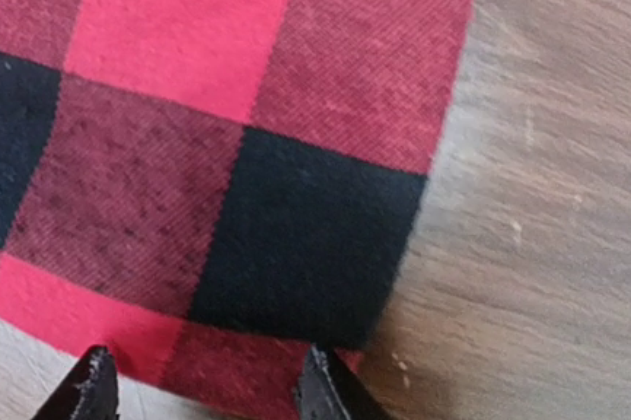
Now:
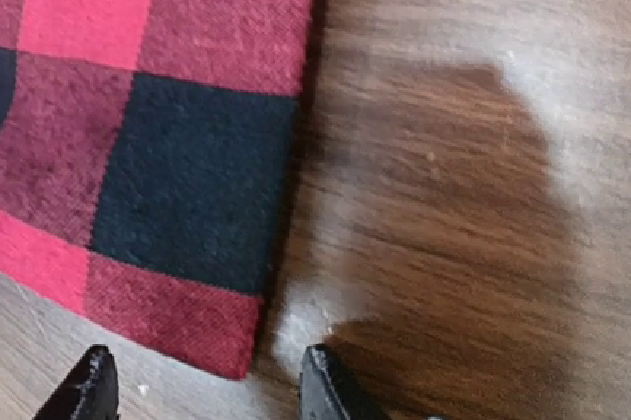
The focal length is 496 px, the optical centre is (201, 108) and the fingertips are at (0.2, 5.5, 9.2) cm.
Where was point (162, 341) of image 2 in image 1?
[255, 398]
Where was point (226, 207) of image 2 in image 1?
[349, 277]
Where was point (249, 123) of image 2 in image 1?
[385, 198]
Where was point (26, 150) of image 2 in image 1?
[83, 203]
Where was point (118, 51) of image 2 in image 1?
[224, 98]
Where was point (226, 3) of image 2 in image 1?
[369, 69]
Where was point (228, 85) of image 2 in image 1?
[364, 157]
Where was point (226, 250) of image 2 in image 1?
[341, 315]
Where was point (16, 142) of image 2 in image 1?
[64, 189]
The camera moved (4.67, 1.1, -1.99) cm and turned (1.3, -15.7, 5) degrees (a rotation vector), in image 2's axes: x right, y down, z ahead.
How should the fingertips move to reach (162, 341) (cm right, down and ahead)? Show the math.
Same point in image 1: (255, 398)
Lens distortion: large, but it has little effect on this depth
With the camera's turn undone = (255, 398) rotated by (-1.3, 15.7, -5) degrees = (431, 425)
Parallax in x = 431 − 162 = 269 px
Pixels from centre = 431 − 201 = 230 px
Depth = (focal length × move right − pixels from centre × move ahead) ÷ parallax = (496 × 4.67 − 230 × (-1.99)) ÷ 269 = (2316.32 − (-457.7)) ÷ 269 = 2774.02 ÷ 269 = 10.3 cm
Right of the camera ≈ -0.9 cm
Down from the camera ≈ 5.2 cm
From the fingertips = (right, down, depth) − fingertips = (-0.9, 5.2, 10.3) − (0.2, 5.5, 9.2) = (-1.1, -0.3, 1.1) cm
Would the fingertips close on that exact spot? maybe
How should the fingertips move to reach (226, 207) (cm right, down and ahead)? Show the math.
Same point in image 1: (349, 277)
Lens distortion: large, but it has little effect on this depth
With the camera's turn undone = (349, 277) rotated by (-1.3, 15.7, -5) degrees = (535, 292)
Parallax in x = 535 − 226 = 309 px
Pixels from centre = 535 − 201 = 334 px
Depth = (focal length × move right − pixels from centre × move ahead) ÷ parallax = (496 × 4.67 − 334 × (-1.99)) ÷ 309 = (2316.32 − (-664.66)) ÷ 309 = 2980.98 ÷ 309 = 9.6 cm
Right of the camera = (x − centre x) × depth ÷ focal length = (226 − 201) × 9.6 ÷ 496 = 0.5 cm
Down from the camera = (y − centre y) × depth ÷ focal length = (207 − 108) × 9.6 ÷ 496 = 1.9 cm
From the fingertips = (right, down, depth) − fingertips = (0.5, 1.9, 9.6) − (0.2, 5.5, 9.2) = (0.3, -3.6, 0.4) cm
Would the fingertips close on that exact spot? no
